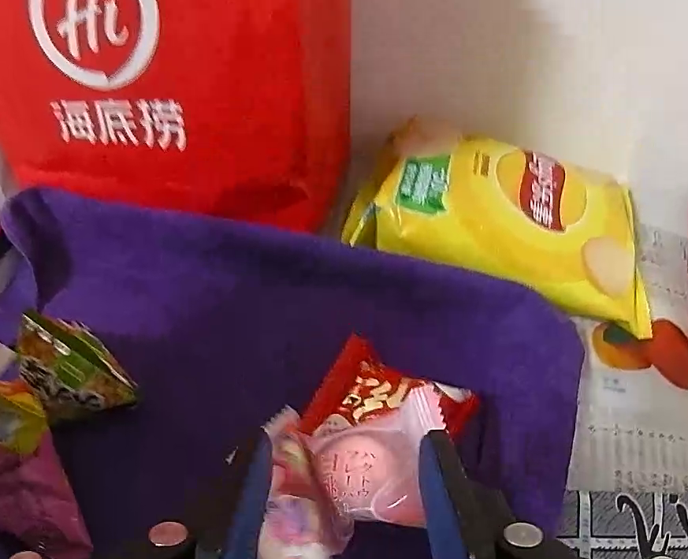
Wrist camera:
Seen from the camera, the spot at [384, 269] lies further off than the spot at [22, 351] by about 2.7 inches.
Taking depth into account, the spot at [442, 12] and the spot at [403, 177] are 4.3 inches apart.
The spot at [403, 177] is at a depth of 10.6 inches.
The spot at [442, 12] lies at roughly 10.3 inches from the camera.
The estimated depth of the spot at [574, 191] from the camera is 10.9 inches.
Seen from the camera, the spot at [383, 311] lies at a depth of 9.9 inches.
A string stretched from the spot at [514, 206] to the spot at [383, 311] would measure 3.9 inches.
